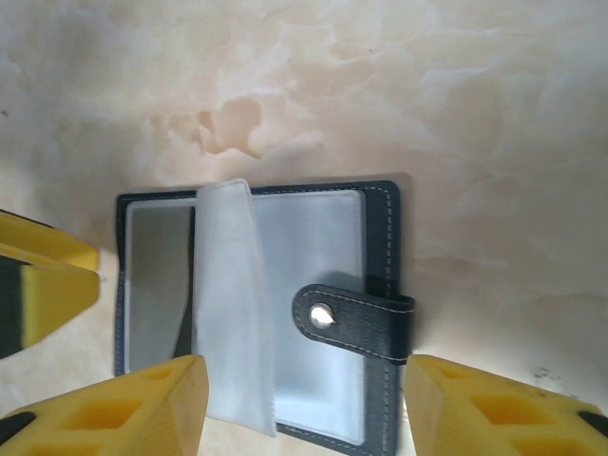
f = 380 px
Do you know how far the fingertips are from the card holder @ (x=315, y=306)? 48 mm
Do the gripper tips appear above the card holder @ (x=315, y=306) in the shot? no
